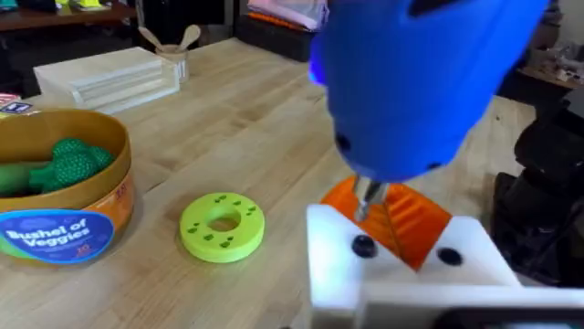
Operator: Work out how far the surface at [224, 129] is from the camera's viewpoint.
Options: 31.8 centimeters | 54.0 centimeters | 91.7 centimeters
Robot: 54.0 centimeters
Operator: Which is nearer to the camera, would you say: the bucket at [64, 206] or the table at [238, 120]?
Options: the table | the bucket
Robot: the bucket
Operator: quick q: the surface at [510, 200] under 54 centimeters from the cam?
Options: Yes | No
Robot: Yes
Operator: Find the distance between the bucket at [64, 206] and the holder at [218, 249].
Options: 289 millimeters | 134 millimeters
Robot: 134 millimeters
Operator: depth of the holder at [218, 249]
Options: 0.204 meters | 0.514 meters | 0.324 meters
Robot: 0.324 meters
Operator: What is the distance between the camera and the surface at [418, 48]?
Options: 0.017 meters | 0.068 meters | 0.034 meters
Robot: 0.068 meters
